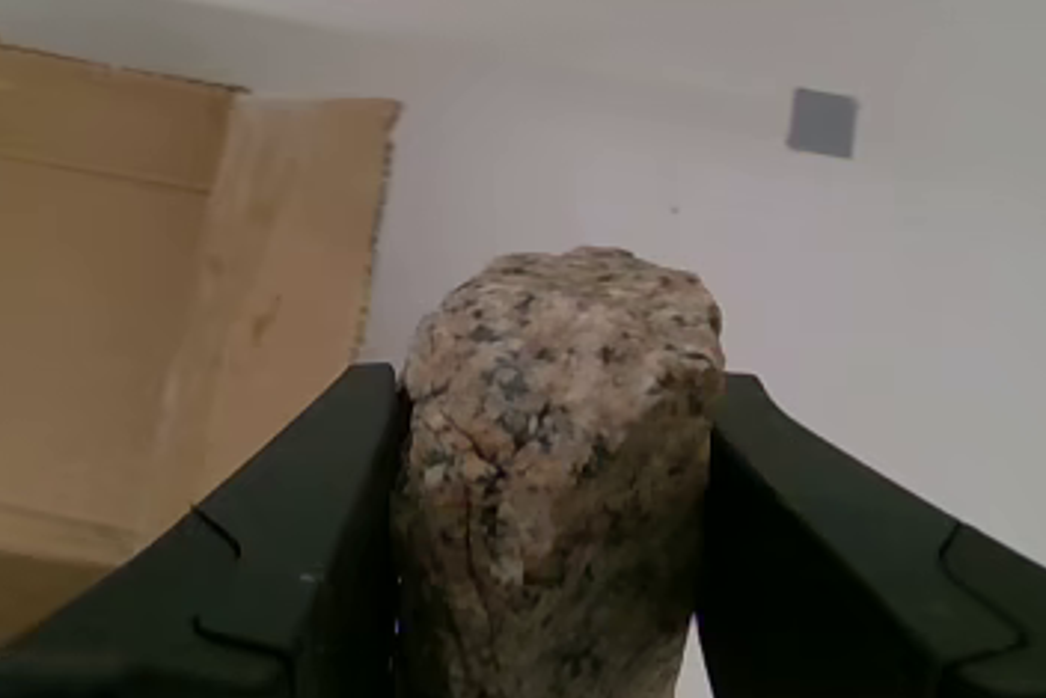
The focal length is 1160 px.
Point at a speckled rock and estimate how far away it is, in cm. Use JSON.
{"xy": [569, 369], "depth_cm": 8.7}
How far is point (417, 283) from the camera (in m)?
0.43
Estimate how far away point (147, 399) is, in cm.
41.1
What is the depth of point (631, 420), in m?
0.09
